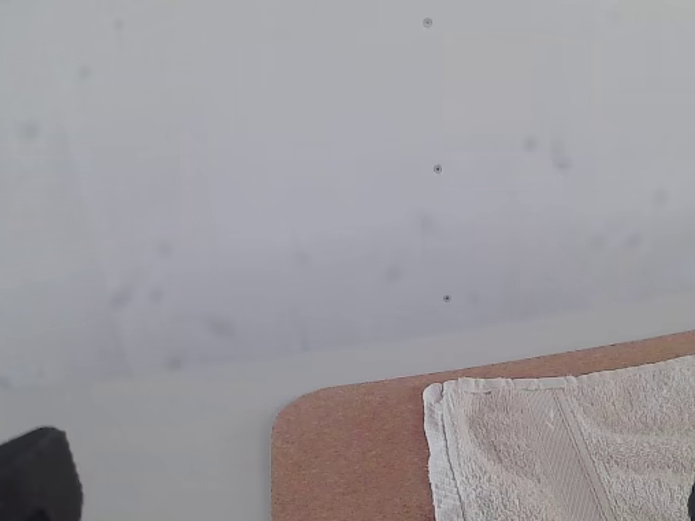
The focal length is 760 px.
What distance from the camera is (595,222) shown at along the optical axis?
0.778 meters

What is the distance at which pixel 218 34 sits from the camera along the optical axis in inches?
25.63

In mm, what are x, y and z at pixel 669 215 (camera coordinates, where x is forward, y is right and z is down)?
(781, 359, -54)

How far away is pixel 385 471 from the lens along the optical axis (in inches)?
15.37

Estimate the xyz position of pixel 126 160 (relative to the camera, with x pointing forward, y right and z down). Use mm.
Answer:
(704, -217, -99)

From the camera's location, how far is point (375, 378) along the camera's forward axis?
46.7 centimetres

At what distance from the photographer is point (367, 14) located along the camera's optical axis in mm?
653

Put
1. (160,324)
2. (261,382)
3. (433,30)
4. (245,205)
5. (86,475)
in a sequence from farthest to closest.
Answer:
(160,324)
(245,205)
(433,30)
(261,382)
(86,475)

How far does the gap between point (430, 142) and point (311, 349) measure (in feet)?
0.877

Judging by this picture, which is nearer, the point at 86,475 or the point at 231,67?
the point at 86,475

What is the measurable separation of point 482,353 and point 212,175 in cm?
35.6

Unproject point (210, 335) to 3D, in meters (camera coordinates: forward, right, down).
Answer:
(0.813, -0.151, 0.081)

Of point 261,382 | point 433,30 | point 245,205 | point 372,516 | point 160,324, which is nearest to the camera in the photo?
point 372,516

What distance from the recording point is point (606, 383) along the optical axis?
0.427 meters

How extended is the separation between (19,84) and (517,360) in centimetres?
52.8

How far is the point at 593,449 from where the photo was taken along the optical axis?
1.249 feet

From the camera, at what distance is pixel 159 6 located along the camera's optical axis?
2.071 ft

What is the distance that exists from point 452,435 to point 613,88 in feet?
1.488

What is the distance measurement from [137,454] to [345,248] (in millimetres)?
388

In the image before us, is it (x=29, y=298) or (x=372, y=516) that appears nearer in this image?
(x=372, y=516)

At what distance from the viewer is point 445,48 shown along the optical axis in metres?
0.675

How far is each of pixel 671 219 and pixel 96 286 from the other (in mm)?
638

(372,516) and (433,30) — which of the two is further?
(433,30)
